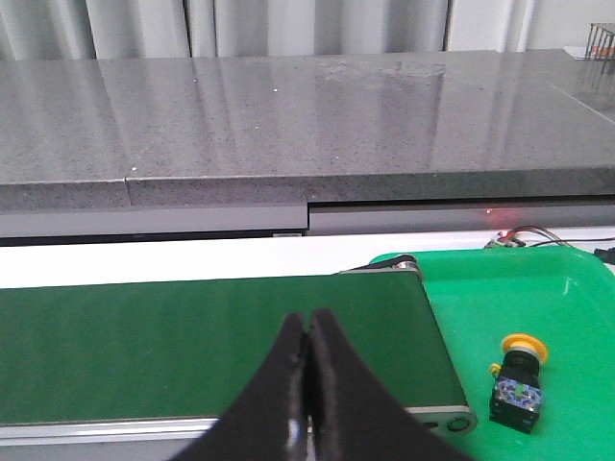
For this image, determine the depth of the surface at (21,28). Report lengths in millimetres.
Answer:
~1113 millimeters
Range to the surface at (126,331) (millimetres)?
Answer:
~396 millimeters
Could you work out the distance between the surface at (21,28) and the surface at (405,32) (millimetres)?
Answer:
~906 millimeters
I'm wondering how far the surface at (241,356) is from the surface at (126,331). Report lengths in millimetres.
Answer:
~103 millimeters
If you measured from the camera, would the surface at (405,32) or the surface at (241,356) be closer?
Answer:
The surface at (241,356)
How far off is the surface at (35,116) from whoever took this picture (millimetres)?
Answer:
~754 millimeters
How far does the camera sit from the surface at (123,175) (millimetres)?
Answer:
~582 millimeters
